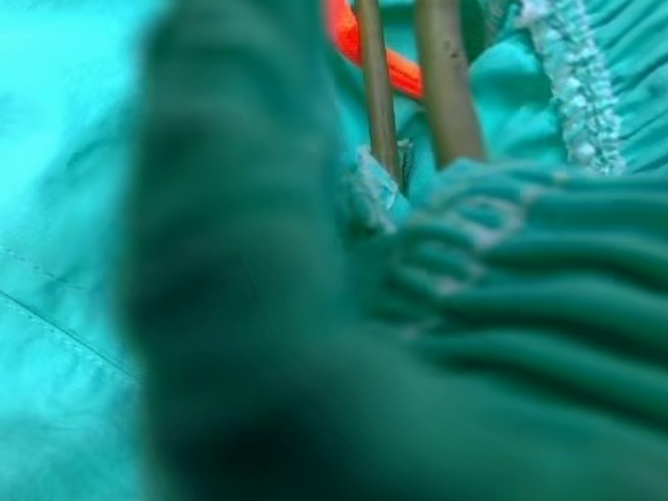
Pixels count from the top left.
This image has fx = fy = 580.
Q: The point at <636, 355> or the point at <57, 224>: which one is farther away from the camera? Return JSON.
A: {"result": "point at <57, 224>"}
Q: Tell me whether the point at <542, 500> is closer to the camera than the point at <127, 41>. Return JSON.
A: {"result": true}
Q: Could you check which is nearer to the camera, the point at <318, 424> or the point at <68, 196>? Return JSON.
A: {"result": "point at <318, 424>"}
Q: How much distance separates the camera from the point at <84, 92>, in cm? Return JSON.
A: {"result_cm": 11.7}
